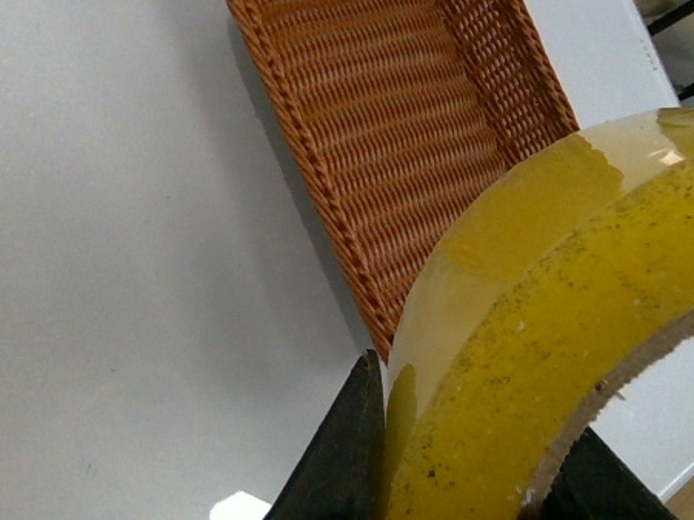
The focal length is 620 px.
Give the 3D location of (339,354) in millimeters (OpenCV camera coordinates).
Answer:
(-5, 64, 417)

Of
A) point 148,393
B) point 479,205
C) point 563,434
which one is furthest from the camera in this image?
point 148,393

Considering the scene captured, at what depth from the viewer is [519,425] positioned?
0.211 feet

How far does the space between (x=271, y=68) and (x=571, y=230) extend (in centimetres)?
34.1

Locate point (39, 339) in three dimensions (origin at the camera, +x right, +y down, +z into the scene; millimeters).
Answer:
(-170, 44, 349)

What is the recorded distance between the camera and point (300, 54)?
44.8cm

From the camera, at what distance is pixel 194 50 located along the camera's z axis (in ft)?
1.43

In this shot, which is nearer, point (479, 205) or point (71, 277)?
point (479, 205)

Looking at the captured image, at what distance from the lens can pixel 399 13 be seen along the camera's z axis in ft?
1.65

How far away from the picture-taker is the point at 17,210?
0.36 metres

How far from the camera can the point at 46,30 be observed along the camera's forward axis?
0.40 metres

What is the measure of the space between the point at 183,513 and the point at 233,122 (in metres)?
0.25

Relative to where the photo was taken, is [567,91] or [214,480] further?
[567,91]

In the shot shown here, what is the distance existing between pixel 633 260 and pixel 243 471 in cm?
35.0

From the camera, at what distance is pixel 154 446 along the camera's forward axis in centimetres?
35.8

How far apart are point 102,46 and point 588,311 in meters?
0.42

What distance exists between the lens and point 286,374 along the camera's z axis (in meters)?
0.40

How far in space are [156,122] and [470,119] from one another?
0.25 metres

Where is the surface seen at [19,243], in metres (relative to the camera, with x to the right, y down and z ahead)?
(-0.186, -0.009, 0.358)

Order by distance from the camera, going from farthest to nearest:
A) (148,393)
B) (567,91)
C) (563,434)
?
(567,91), (148,393), (563,434)

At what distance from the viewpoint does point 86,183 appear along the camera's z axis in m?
0.38

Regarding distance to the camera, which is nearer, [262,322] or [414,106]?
[262,322]

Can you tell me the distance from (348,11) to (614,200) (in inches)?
18.13
